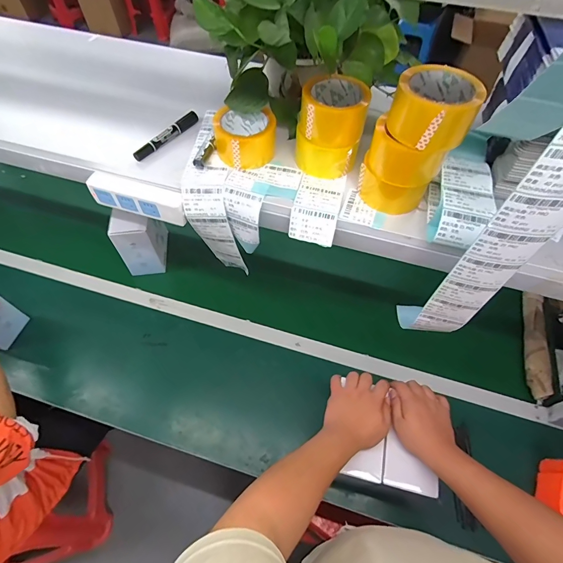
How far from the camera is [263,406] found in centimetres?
81.5

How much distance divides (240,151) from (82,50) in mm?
623

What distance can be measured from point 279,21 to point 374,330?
0.781m

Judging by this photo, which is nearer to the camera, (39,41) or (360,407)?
(360,407)

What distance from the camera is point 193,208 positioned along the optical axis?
56.4 cm

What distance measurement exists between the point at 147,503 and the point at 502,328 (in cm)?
143.3

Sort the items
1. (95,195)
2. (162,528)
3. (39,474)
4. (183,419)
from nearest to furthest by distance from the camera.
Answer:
(95,195)
(183,419)
(39,474)
(162,528)

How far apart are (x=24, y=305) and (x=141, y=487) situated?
0.886m

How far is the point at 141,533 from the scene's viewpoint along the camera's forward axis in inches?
51.90

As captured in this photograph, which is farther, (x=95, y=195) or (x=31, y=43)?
(x=31, y=43)

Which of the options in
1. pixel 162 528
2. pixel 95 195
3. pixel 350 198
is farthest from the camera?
pixel 162 528

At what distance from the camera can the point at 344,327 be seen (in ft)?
3.303

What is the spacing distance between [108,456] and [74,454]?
1.544 feet

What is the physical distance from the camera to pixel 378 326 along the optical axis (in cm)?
99.6

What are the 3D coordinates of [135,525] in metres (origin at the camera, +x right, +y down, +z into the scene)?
(-0.568, 0.950, 1.325)

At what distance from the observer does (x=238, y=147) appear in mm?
539

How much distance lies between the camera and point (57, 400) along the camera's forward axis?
831 millimetres

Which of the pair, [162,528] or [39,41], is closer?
[39,41]

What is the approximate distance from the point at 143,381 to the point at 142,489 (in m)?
0.830

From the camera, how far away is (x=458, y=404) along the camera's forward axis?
2.718ft

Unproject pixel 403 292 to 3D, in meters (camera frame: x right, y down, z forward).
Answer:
(0.345, 0.032, 0.967)

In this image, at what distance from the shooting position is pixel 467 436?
80.3 cm

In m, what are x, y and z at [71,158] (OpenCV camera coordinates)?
(-0.371, -0.218, 0.602)
